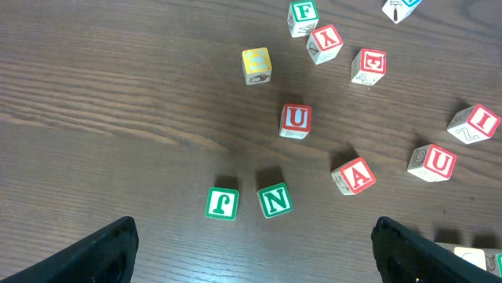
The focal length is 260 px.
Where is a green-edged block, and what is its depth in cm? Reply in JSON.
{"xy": [276, 203], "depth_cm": 25.6}
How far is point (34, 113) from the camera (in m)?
0.306
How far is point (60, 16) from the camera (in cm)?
34.0
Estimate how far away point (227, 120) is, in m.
0.309
